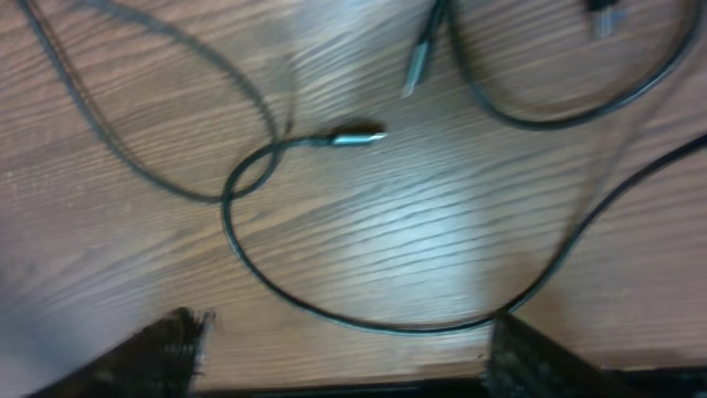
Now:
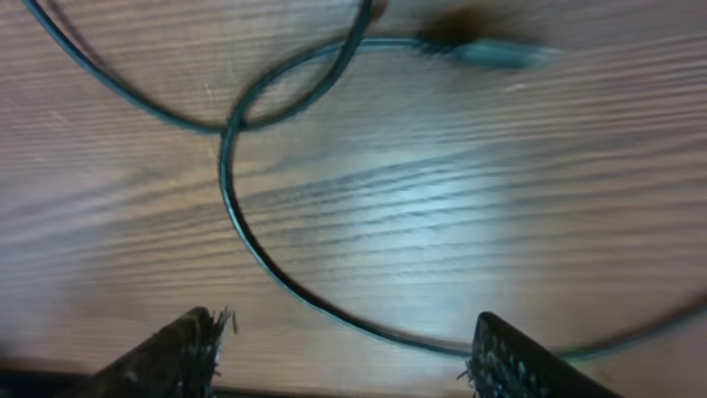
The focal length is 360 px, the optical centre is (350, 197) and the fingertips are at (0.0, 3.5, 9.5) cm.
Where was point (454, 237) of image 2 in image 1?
[377, 245]
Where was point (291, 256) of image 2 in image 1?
[280, 274]
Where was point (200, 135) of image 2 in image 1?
[210, 205]
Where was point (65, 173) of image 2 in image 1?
[135, 238]
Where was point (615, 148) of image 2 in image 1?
[447, 177]
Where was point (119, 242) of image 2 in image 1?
[169, 280]
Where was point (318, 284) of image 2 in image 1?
[302, 292]
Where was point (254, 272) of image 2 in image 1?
[259, 289]
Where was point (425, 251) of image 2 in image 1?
[363, 258]
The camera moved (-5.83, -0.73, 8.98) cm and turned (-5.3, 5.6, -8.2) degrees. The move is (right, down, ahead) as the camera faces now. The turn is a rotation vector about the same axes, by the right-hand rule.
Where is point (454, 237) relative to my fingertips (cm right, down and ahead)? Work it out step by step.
In image 1: (377, 245)
Lens distortion: small
Corrected for the turn = (377, 245) rotated by (5.3, -5.6, 8.2) degrees = (337, 212)
Disparity in x = 337 - 454 = -117 px
Pixels from centre = 337 - 350 = -13 px
Depth = (focal length * move right - pixels from centre * move ahead) / disparity = (360 * (-5.83) - (-13) * 8.98) / (-117) = (-2098.8 - (-116.74)) / (-117) = -1982.06 / (-117) = 16.9 cm
Right of the camera = (x - centre x) * depth / focal length = (454 - 350) * 16.9 / 360 = 4.9 cm
Down from the camera = (y - centre y) * depth / focal length = (237 - 197) * 16.9 / 360 = 1.9 cm
Offset = (right, down, depth) - fingertips = (4.9, 1.9, 16.9) - (0.0, 3.5, 9.5) = (4.9, -1.6, 7.4) cm
Between the fingers? no
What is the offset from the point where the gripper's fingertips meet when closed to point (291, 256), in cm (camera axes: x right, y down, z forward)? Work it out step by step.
In image 1: (280, 274)
Lens distortion: small
Corrected for the turn = (280, 274) rotated by (5.3, -5.6, 8.2) degrees = (236, 228)
Disparity in x = 236 - 291 = -55 px
Pixels from centre = 236 - 350 = -114 px
Depth = (focal length * move right - pixels from centre * move ahead) / disparity = (360 * (-5.83) - (-114) * 8.98) / (-55) = (-2098.8 - (-1023.72)) / (-55) = -1075.08 / (-55) = 19.5 cm
Right of the camera = (x - centre x) * depth / focal length = (291 - 350) * 19.5 / 360 = -3.2 cm
Down from the camera = (y - centre y) * depth / focal length = (256 - 197) * 19.5 / 360 = 3.2 cm
Offset = (right, down, depth) - fingertips = (-3.2, 3.2, 19.5) - (0.0, 3.5, 9.5) = (-3.2, -0.3, 10.0) cm
Between the fingers? no
